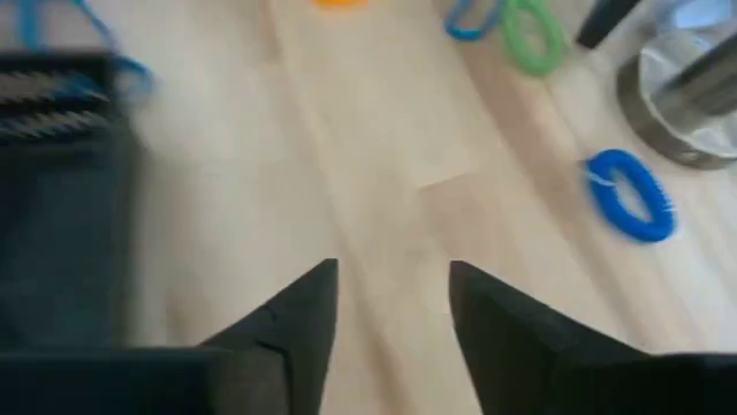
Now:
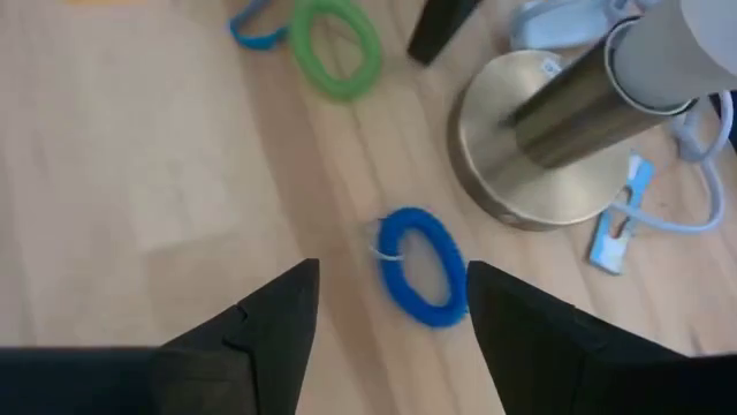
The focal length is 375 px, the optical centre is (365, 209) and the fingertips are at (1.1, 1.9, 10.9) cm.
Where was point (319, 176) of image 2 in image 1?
[531, 131]
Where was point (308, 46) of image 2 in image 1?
[516, 34]
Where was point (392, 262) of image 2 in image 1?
[607, 189]
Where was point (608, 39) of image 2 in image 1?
out of view
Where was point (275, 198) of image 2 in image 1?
[504, 147]
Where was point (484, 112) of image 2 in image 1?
[655, 77]
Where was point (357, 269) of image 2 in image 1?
[575, 197]
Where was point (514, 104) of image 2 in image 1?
[677, 70]
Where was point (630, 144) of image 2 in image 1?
out of view
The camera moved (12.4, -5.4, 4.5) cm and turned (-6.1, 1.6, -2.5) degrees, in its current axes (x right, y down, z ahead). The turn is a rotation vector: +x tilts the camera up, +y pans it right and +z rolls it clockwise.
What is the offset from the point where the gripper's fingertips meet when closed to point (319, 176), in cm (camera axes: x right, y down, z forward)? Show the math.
In image 1: (531, 131)
Lens distortion: small
With the camera's turn undone = (531, 131) rotated by (6.1, -1.6, 2.5) degrees = (527, 97)
Shift in x = 527 − 319 = 208 px
Pixels from centre = 527 − 365 = 162 px
Depth = (focal length × move right − pixels from centre × move ahead) ÷ shift = (375 × 12.4 − 162 × 4.5) ÷ 208 = (4650 − 729) ÷ 208 = 3921 ÷ 208 = 18.9 cm
Right of the camera = (x − centre x) × depth ÷ focal length = (319 − 365) × 18.9 ÷ 375 = -2.3 cm
Down from the camera = (y − centre y) × depth ÷ focal length = (176 − 209) × 18.9 ÷ 375 = -1.7 cm
Offset = (right, down, depth) − fingertips = (-2.3, -1.7, 18.9) − (1.1, 1.9, 10.9) = (-3.4, -3.6, 8.0) cm
Between the fingers? no
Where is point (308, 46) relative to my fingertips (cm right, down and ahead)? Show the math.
In image 1: (516, 34)
Lens distortion: small
With the camera's turn undone = (516, 34) rotated by (6.1, -1.6, 2.5) degrees = (521, -8)
Shift in x = 521 − 308 = 213 px
Pixels from centre = 521 − 365 = 156 px
Depth = (focal length × move right − pixels from centre × move ahead) ÷ shift = (375 × 12.4 − 156 × 4.5) ÷ 213 = (4650 − 702) ÷ 213 = 3948 ÷ 213 = 18.5 cm
Right of the camera = (x − centre x) × depth ÷ focal length = (308 − 365) × 18.5 ÷ 375 = -2.8 cm
Down from the camera = (y − centre y) × depth ÷ focal length = (46 − 209) × 18.5 ÷ 375 = -8.0 cm
Offset = (right, down, depth) − fingertips = (-2.8, -8.0, 18.5) − (1.1, 1.9, 10.9) = (-3.9, -9.9, 7.6) cm
Between the fingers? no
